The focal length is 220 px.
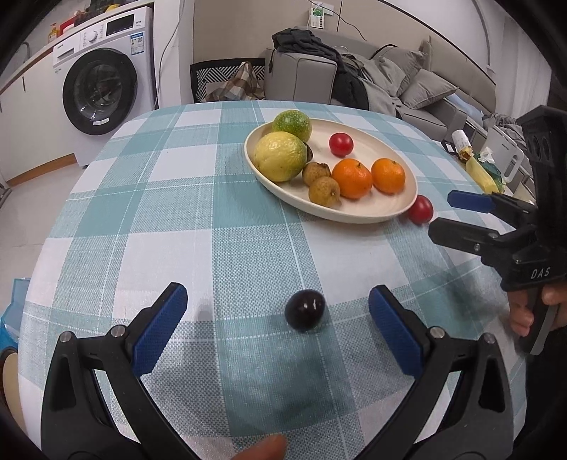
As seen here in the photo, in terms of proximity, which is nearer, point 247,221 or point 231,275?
point 231,275

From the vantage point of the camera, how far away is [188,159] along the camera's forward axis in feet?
0.754

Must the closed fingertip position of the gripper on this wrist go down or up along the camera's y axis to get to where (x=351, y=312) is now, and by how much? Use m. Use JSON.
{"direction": "down", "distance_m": 0.024}

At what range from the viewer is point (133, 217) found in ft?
0.537

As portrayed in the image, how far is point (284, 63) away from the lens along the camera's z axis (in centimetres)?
80.5

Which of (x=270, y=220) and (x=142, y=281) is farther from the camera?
(x=270, y=220)

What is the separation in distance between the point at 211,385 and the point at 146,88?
1.067m

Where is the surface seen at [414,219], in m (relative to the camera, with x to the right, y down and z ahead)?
(0.139, -0.004, 0.188)

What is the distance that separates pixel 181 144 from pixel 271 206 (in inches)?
6.34

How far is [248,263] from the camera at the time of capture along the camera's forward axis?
0.148 meters

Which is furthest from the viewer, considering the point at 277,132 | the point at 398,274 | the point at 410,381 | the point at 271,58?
the point at 271,58

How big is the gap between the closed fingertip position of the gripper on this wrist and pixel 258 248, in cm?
3.4

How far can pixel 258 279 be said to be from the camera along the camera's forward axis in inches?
5.54

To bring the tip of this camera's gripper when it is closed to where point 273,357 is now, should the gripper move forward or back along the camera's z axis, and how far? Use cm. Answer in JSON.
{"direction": "back", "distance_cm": 2.4}

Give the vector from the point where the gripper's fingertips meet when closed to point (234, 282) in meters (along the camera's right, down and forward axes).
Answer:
(-0.027, 0.004, 0.007)

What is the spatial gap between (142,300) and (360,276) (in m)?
0.154

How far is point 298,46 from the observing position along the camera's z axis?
709mm

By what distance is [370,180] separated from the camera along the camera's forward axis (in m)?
0.186

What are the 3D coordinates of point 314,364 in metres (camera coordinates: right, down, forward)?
(0.022, 0.082, 0.105)

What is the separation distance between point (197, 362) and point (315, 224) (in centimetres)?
13.6

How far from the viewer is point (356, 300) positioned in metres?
0.135

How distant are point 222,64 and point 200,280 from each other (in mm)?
1422

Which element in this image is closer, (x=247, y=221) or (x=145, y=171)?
(x=247, y=221)

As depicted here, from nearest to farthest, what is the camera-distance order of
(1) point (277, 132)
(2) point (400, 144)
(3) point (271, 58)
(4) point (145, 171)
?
1. (1) point (277, 132)
2. (4) point (145, 171)
3. (2) point (400, 144)
4. (3) point (271, 58)

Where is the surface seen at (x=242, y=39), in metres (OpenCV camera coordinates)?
(-0.212, -1.146, 0.988)

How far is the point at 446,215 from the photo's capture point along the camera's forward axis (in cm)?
21.1

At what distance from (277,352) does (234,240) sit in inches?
3.40
